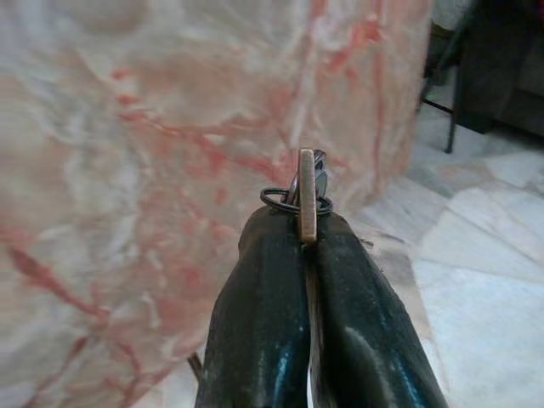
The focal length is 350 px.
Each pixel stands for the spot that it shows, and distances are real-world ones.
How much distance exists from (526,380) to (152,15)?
899mm

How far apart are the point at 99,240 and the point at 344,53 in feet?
1.369

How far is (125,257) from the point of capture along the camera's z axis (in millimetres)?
399

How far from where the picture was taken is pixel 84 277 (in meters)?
0.374

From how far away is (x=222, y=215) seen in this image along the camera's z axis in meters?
0.481

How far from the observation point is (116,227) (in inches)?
14.70

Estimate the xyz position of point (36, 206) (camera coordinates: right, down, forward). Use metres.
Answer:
(-0.211, 0.006, 0.306)

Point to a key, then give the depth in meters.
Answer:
(306, 193), 0.079 meters

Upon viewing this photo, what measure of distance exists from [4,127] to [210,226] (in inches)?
10.28

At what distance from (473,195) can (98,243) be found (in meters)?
1.029

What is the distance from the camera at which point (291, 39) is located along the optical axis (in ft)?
1.388

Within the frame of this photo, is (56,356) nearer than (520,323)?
Yes

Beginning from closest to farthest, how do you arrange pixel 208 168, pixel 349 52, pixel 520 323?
pixel 208 168 → pixel 349 52 → pixel 520 323

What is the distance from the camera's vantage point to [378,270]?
6.7cm

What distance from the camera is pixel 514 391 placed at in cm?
67.7

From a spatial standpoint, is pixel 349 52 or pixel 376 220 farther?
pixel 376 220

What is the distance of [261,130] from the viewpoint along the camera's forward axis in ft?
1.504

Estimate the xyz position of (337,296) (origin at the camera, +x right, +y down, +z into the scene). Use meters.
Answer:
(0.012, 0.017, 0.060)
